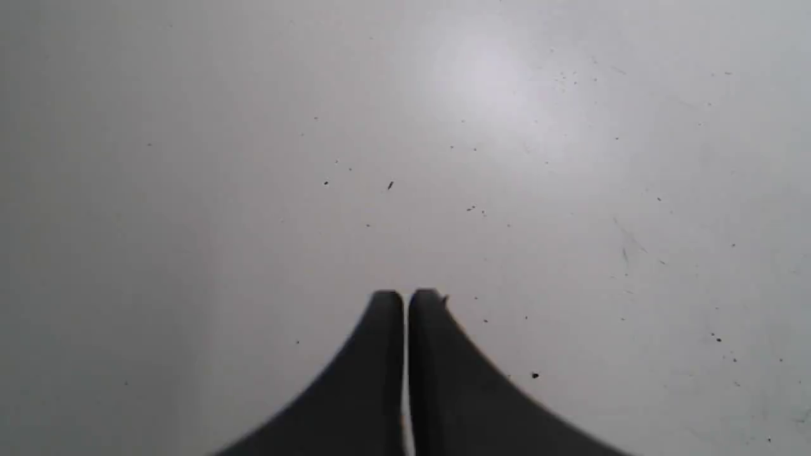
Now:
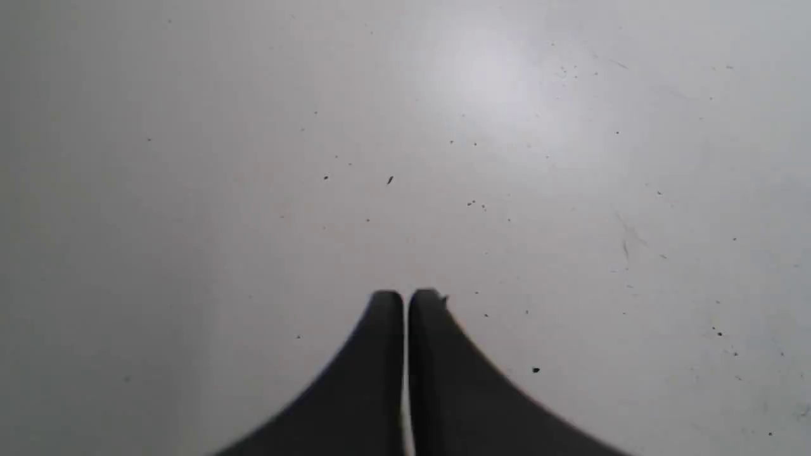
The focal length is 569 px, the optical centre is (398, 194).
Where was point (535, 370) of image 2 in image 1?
[534, 375]
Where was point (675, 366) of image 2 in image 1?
[674, 371]
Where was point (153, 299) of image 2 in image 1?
[153, 301]
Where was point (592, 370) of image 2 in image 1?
[590, 375]
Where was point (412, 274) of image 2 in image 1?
[411, 278]
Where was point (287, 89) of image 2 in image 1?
[289, 94]
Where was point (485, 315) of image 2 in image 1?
[484, 319]
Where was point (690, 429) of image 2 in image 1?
[689, 434]
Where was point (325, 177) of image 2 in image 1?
[325, 182]
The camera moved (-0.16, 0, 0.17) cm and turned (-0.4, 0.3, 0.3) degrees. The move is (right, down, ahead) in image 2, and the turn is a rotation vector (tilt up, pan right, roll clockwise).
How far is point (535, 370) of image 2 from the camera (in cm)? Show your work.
Same point in image 1: (534, 375)
Lens distortion: small
Corrected for the turn = (534, 375) rotated by (0.4, -0.3, -0.3) degrees = (531, 370)
Shift in x = 531 − 535 = -4 px, too small to triangulate
Depth by eye ≈ 24.8 cm
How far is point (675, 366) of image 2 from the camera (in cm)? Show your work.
Same point in image 1: (674, 371)
Lens distortion: small
Corrected for the turn = (674, 371) rotated by (0.4, -0.3, -0.3) degrees = (671, 365)
Shift in x = 671 − 675 = -4 px, too small to triangulate
Depth by eye ≈ 25.6 cm
